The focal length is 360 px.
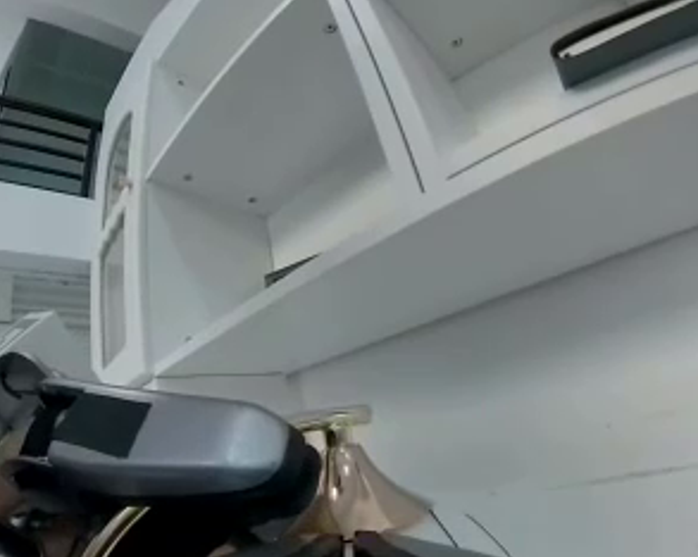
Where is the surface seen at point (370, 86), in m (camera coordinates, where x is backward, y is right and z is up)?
(-0.252, 0.015, 0.138)

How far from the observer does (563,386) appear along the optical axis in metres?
0.335

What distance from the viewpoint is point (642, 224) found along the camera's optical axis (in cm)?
26.6

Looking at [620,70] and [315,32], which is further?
[315,32]

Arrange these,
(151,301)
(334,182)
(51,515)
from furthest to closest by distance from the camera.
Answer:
(334,182) → (151,301) → (51,515)

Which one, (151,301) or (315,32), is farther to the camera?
(151,301)

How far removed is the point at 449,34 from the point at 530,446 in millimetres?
507

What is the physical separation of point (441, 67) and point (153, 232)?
47.2 centimetres

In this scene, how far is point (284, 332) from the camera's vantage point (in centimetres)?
36.3

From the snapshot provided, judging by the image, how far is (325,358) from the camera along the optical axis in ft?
1.764

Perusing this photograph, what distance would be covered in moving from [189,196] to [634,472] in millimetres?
728

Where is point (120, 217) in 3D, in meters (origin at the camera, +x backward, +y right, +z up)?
(-0.590, -0.402, 0.121)

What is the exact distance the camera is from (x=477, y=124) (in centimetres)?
45.8

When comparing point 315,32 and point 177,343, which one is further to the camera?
point 177,343

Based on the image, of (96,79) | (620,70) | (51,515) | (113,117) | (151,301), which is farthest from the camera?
(96,79)

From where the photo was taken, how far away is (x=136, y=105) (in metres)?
0.647

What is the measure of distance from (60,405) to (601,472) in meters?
0.441

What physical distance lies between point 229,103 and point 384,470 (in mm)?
544

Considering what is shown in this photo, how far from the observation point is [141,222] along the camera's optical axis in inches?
20.04

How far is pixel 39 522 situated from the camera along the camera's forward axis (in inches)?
3.87

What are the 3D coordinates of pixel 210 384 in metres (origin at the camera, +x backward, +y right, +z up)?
(-0.476, -0.198, -0.145)

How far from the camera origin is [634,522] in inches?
9.85

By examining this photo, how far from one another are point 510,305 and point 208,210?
504mm
